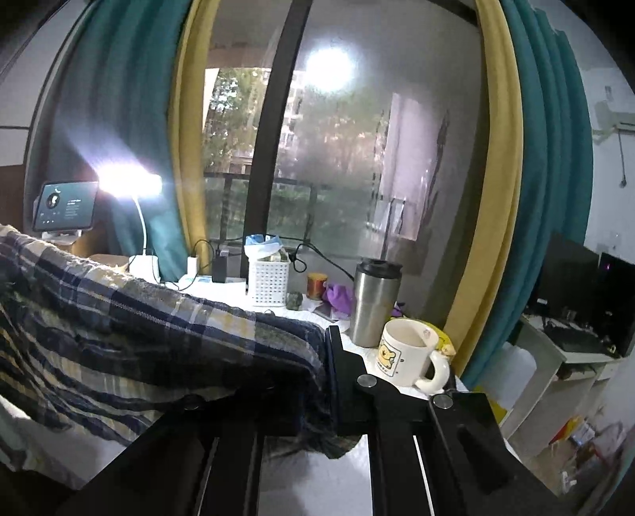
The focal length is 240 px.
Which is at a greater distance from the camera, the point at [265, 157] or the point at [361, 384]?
The point at [265, 157] is further.
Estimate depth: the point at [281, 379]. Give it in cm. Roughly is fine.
8 cm, roughly.
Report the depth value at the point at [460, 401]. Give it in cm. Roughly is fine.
It's 6 cm away.
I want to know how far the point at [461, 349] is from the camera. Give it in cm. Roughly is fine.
Around 64 cm.
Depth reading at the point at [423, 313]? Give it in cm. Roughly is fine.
Close to 77 cm.
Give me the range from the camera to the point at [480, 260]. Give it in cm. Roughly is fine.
Maybe 56 cm.
